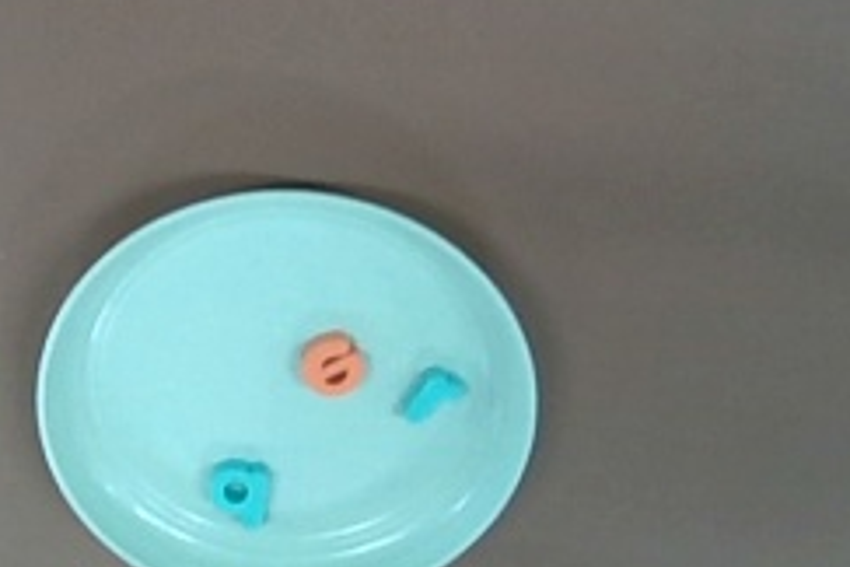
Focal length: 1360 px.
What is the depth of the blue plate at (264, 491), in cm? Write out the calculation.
True size ≈ 19.7 cm
Opposite edges: (40, 400), (533, 400)
Size in pixels = 533 - 40 = 493 px
Distance = focal length × true size / size in pixels = 1360 × 19.7 / 493 = 54.3 cm
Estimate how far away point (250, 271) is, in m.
0.533
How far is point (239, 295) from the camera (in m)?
0.538
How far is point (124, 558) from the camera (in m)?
0.565
